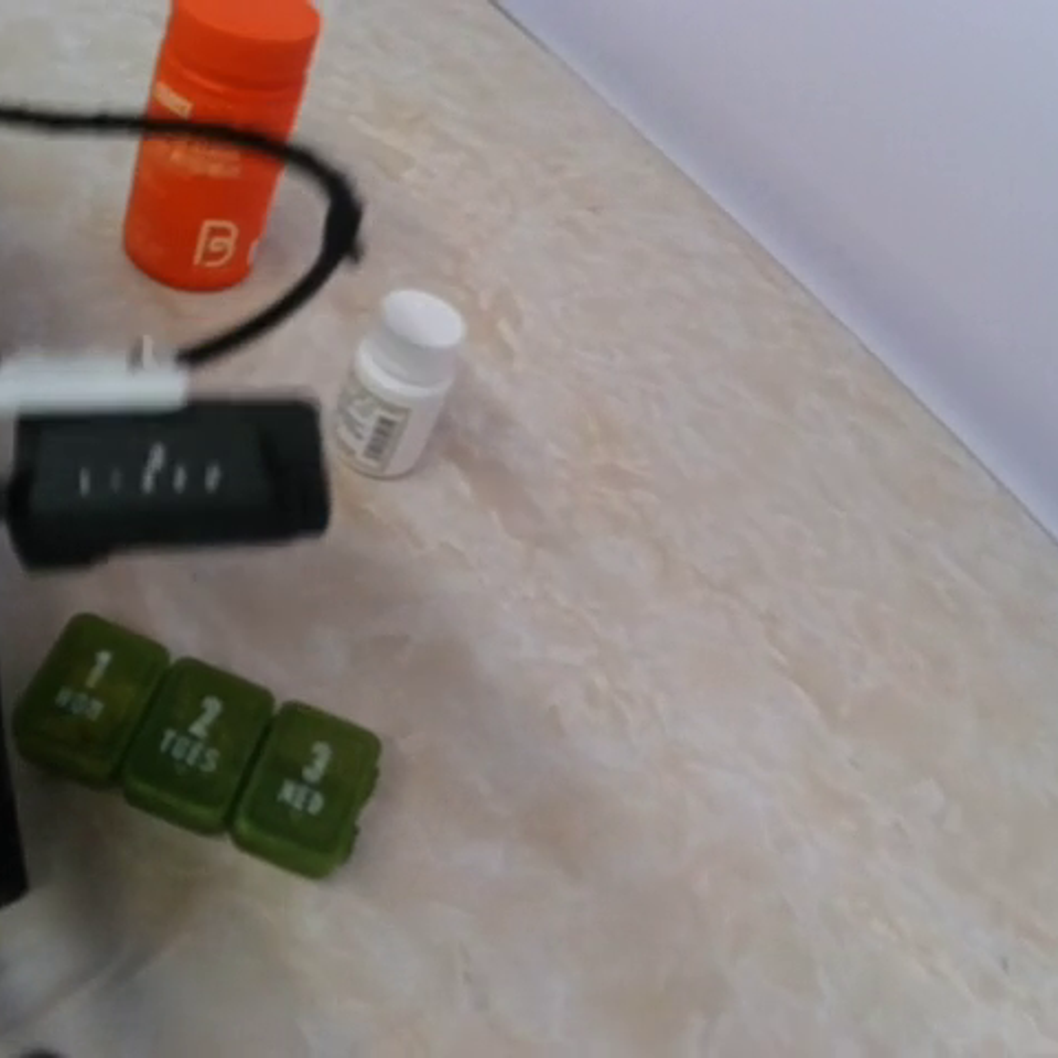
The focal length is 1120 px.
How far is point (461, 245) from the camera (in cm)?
49.8
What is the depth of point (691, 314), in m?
0.537
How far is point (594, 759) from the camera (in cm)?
34.4
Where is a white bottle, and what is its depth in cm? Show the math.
Pixel: (404, 362)
Opposite edges: (362, 472), (433, 296)
Size in pixels = √((433 − 362)² + (472 − 296)²) = 190 px
Actual size ≈ 6.5 cm
Distance from the camera = focal length × actual size / size in pixels = 1120 × 6.5 / 190 = 38.3 cm
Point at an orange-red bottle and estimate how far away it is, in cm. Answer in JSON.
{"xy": [234, 60], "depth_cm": 34.0}
